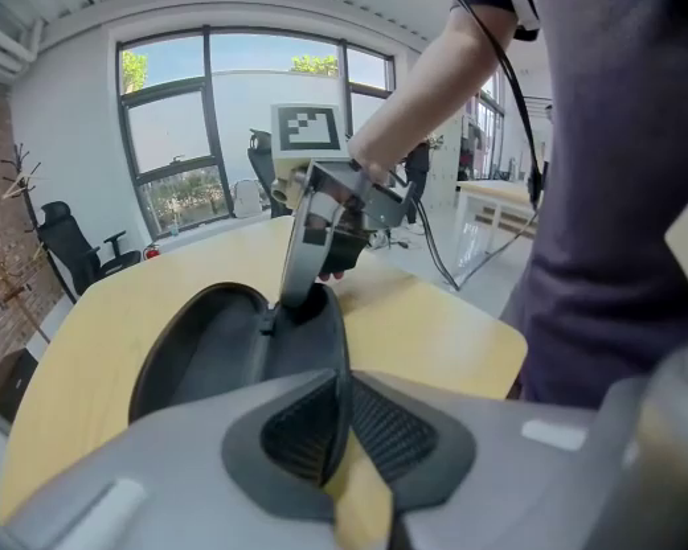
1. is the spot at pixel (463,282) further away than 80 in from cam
no
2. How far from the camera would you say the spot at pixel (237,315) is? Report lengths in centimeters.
17.2 cm
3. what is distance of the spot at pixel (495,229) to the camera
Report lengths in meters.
1.553 m
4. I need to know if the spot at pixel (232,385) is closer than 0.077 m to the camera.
no
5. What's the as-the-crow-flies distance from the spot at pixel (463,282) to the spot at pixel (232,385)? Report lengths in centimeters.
167.0 cm
